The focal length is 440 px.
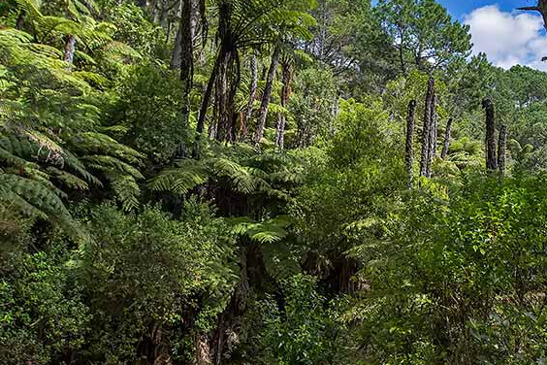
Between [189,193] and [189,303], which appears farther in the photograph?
[189,193]

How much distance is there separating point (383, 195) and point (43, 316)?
197 inches

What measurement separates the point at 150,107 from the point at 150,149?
0.77 metres

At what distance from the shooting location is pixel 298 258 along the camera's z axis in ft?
25.5

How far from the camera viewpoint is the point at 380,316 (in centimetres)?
329

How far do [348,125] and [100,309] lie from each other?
518 cm

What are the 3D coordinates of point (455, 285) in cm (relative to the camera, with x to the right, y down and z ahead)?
(121, 68, 276)

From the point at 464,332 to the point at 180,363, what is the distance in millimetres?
5132

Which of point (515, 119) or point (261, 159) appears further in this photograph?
point (515, 119)

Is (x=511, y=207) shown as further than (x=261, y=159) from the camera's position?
No

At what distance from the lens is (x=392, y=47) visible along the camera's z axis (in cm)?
2439

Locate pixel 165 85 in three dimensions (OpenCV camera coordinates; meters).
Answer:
(-1.74, -1.73, 8.26)

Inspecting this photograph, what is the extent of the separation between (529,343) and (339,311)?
7.75 ft

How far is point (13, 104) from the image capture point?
17.1 feet

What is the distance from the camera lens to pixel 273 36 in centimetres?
762

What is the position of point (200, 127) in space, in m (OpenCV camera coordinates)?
(-1.10, -0.97, 7.90)

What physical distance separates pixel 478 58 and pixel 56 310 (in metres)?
25.6

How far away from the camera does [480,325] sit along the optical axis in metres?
2.38

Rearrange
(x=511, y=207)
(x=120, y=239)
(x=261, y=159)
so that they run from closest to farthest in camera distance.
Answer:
(x=511, y=207), (x=120, y=239), (x=261, y=159)

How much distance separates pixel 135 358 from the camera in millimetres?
6404

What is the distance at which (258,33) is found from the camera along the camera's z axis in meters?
7.66

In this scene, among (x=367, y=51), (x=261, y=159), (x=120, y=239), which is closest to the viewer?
(x=120, y=239)

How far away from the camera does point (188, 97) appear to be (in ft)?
25.0
